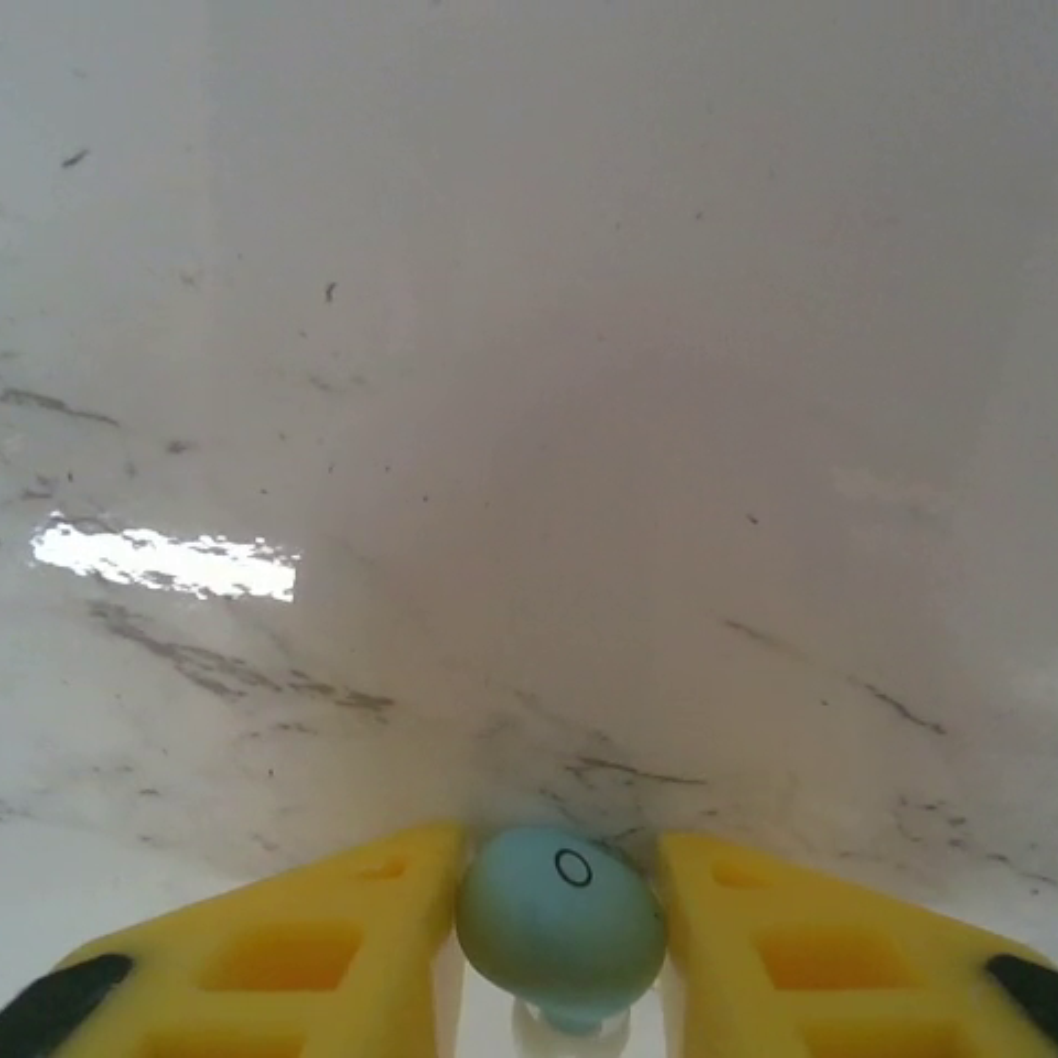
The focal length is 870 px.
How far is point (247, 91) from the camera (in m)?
0.063
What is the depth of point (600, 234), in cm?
6.7
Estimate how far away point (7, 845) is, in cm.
9.4
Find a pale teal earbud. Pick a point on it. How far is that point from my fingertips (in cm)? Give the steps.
Where the fingertips would meet: at (561, 866), depth ≈ 9.3 cm
Pale teal earbud: at (560, 924), depth ≈ 8.2 cm
Forward = object depth - fingertip depth = 8.2 - 9.3 = -1.1 cm
Right of the fingertips ≈ 0.0 cm
Down from the fingertips ≈ 0.1 cm
Straight-line distance = sqrt(forward^2 + right^2 + down^2) = sqrt((-1.1)^2 + 0.0^2 + 0.1^2) = 1.1 cm
